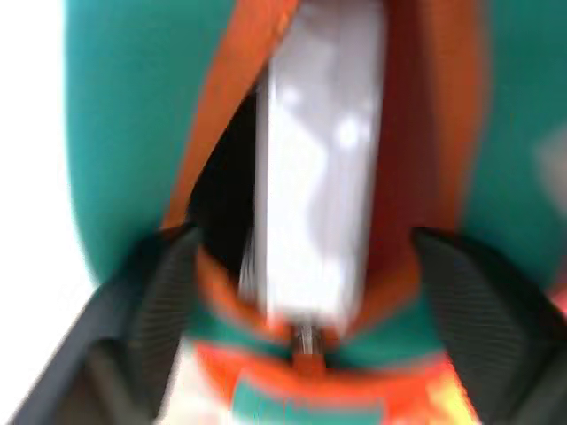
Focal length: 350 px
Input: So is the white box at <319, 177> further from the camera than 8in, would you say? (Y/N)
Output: N
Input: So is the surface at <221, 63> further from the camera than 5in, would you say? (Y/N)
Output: N
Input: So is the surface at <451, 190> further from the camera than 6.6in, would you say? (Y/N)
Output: N
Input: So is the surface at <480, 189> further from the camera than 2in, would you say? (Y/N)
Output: Y
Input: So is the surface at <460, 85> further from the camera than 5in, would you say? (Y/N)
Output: N
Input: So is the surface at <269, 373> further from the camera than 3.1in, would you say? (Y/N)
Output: Y
